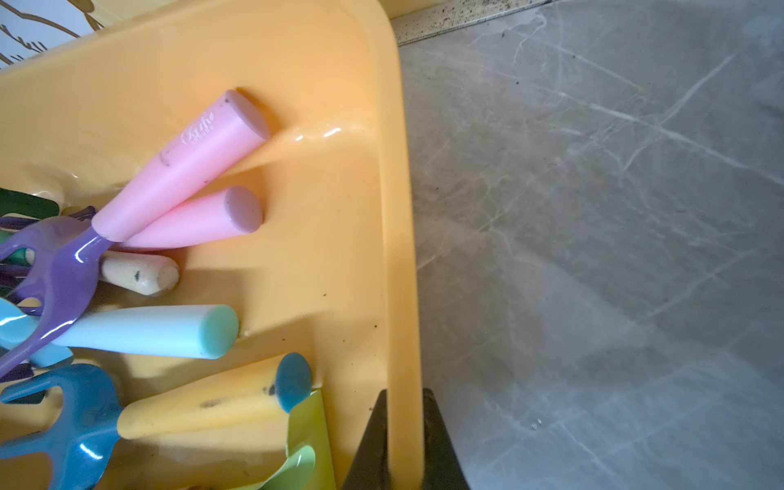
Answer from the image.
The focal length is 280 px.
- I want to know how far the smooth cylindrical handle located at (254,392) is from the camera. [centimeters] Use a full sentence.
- The smooth cylindrical handle located at (254,392) sits 12.2 centimeters from the camera.
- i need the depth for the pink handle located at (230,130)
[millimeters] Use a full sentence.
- From the lens, the pink handle located at (230,130) is about 122 millimeters away.
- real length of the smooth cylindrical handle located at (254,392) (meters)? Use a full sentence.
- At its longest, the smooth cylindrical handle located at (254,392) measures roughly 0.101 meters.
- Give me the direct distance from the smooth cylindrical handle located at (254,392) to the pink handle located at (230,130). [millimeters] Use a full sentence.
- Taking depth into account, the smooth cylindrical handle located at (254,392) and the pink handle located at (230,130) are 109 millimeters apart.
